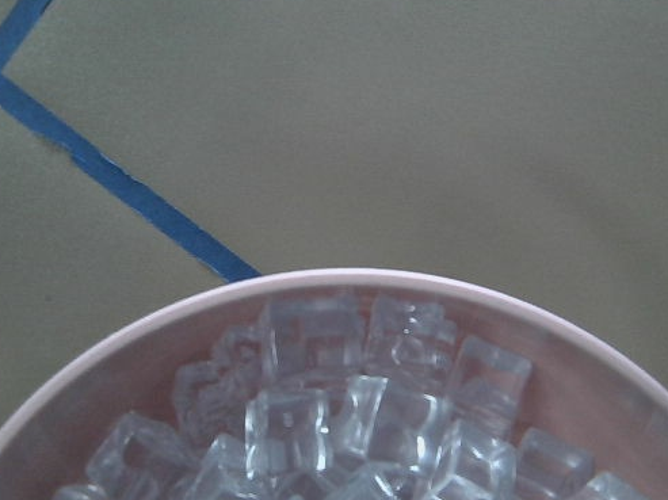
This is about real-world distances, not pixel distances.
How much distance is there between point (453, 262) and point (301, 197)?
61 mm

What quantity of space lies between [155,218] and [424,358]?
0.394ft

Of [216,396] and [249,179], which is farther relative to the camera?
[249,179]

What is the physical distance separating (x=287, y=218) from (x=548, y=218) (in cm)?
9.6

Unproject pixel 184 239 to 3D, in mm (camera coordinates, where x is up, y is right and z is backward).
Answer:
(4, -56, -233)

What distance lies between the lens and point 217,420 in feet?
0.60

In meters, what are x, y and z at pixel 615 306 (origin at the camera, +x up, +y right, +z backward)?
(-0.021, 0.104, -0.232)

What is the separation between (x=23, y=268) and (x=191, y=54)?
4.02 inches

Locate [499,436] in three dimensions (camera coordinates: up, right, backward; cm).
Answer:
(-5.2, 4.6, -17.4)

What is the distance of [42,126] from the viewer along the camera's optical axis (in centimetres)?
23.3

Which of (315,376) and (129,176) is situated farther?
(129,176)

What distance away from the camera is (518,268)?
0.762 ft

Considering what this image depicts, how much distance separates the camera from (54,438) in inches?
6.10

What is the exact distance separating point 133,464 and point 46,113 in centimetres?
13.4

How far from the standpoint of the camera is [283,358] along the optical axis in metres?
0.16

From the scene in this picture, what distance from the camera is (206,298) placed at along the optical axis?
13.6 cm

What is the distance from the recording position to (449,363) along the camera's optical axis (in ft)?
0.55

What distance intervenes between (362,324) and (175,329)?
0.05m

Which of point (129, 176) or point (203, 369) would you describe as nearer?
point (203, 369)

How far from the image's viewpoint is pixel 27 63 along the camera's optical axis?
23.3 cm

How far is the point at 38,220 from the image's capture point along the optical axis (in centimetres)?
23.4
